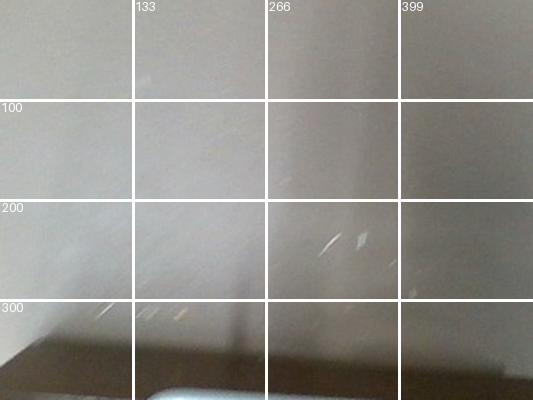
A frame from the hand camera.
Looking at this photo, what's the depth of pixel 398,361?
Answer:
0.402 m
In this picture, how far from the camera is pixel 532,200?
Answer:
0.401 m
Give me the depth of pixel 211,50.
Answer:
0.396 m
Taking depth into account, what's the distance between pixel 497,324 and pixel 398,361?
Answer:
0.074 m
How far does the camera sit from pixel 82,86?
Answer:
0.395 m
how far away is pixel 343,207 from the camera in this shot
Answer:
0.400 m
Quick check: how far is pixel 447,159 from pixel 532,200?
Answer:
0.066 m
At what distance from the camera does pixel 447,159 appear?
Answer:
0.400 m
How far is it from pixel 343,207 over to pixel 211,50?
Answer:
0.126 m
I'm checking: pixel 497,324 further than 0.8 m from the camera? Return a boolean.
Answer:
False
